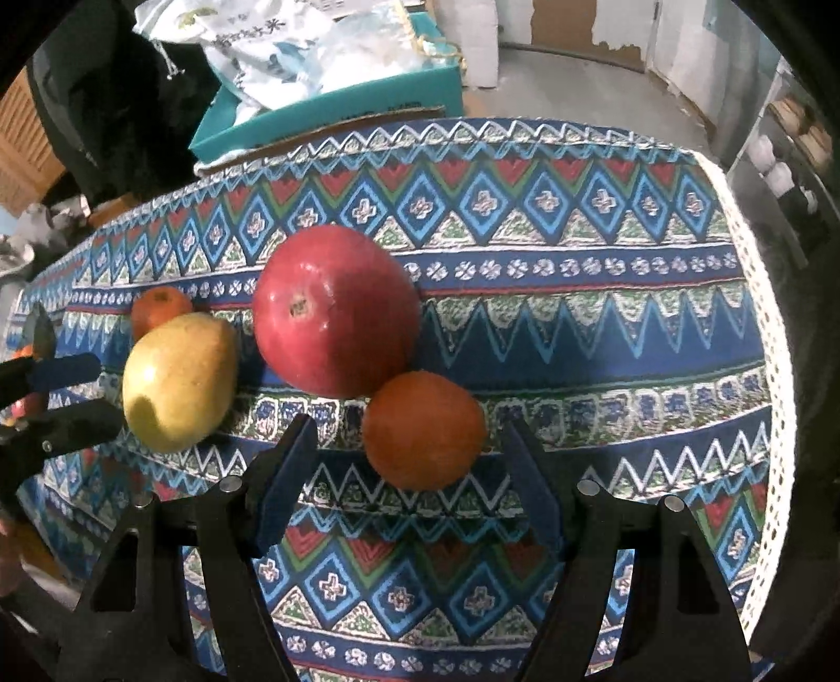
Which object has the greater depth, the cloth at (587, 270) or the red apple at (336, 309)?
The cloth.
